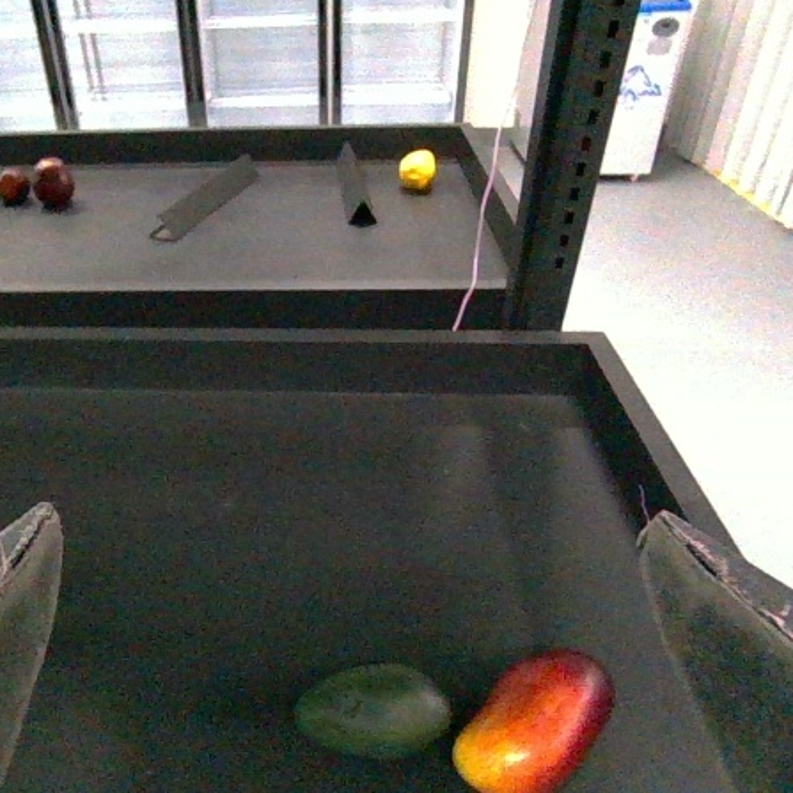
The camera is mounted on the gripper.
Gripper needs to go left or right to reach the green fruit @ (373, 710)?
right
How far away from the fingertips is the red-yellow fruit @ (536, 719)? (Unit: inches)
16
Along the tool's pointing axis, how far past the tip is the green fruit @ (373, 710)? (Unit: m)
0.20
